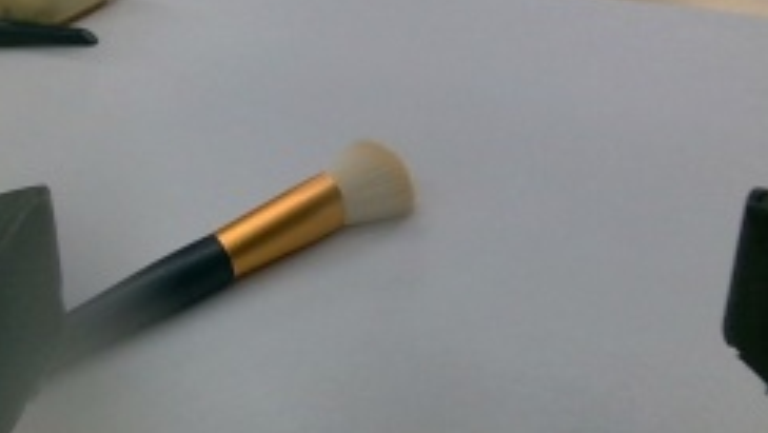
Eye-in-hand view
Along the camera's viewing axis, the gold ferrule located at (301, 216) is 23.6 cm out.
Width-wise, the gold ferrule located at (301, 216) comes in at 1.8 cm.
